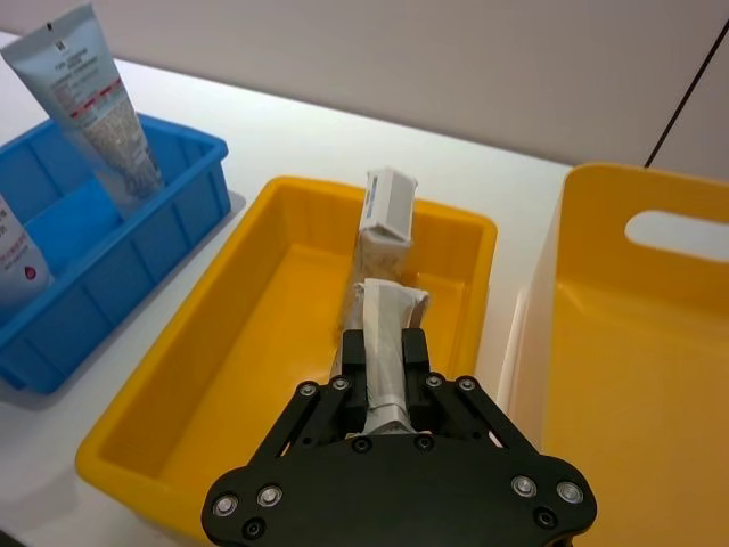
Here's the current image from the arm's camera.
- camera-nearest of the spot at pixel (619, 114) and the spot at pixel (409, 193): the spot at pixel (409, 193)
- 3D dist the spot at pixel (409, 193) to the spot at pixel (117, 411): 20 cm
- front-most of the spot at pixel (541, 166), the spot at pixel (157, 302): the spot at pixel (157, 302)
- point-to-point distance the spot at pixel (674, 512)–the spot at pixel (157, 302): 38 cm
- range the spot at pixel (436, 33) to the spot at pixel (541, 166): 16 cm
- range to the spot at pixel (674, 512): 26 cm
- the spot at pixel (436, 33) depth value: 40 cm
